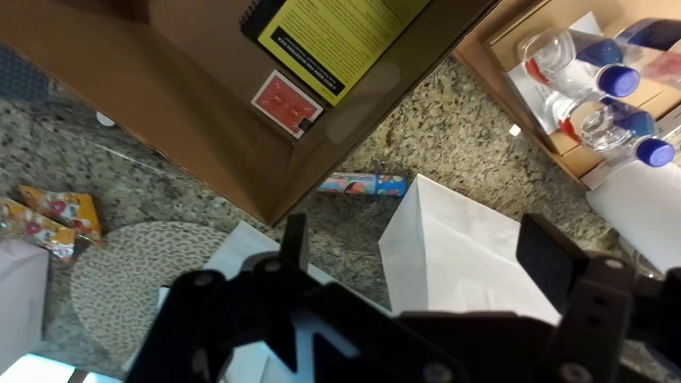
Locate a yellow book with one point.
=> (341, 40)
How far away from the viewer does the surface at (232, 194) sit? Answer in centimetres. Roughly is fine. Number only.
=> 40
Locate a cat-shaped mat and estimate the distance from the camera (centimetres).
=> Not in frame
Where in the image can you see a red card pack?
=> (287, 103)
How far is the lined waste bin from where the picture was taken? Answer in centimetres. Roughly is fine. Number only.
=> Not in frame
Please report the distance between the lens and the surface at (117, 273). Answer in centimetres. Roughly is fine. Number only.
=> 63
